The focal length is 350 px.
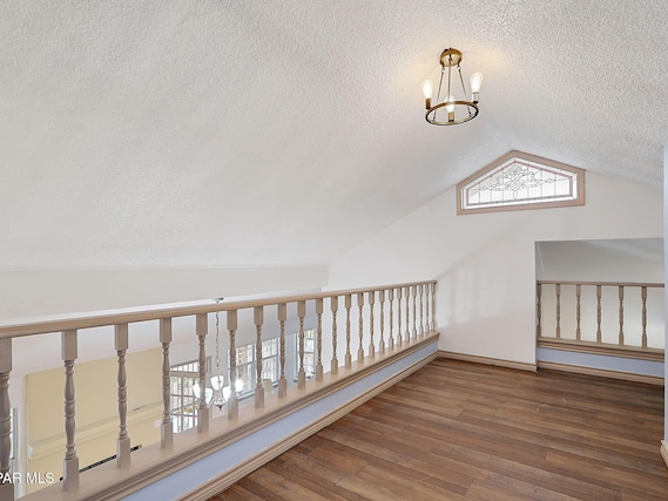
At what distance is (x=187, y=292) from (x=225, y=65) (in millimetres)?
2723

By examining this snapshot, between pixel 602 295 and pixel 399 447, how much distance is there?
14.4 ft

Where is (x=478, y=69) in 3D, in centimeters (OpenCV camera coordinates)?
(95, -119, 230)

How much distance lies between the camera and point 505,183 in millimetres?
4087

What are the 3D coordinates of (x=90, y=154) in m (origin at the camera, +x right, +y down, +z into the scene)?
(-1.38, -0.55, 2.07)

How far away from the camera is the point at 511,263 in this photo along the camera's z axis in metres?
4.00

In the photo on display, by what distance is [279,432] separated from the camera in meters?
2.30

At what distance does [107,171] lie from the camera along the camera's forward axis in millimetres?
2226

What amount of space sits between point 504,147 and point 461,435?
2.97m

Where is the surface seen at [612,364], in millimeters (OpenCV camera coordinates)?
(2901, 1185, 3579)

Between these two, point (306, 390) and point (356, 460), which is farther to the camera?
point (306, 390)

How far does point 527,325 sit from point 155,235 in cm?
389

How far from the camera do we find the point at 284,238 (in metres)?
4.12

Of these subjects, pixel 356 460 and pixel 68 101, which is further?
pixel 356 460

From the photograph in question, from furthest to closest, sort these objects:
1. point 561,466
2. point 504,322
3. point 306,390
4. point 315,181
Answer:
point 504,322
point 315,181
point 306,390
point 561,466

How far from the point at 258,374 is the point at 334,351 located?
0.89 meters

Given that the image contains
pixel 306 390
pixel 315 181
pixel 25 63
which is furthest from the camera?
pixel 315 181

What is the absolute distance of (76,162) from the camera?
2079 mm

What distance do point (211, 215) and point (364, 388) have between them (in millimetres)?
2021

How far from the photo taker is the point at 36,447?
5332 millimetres

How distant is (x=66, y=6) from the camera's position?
4.62 feet

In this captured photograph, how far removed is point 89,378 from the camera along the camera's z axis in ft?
20.0

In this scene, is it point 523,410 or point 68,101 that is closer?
point 68,101
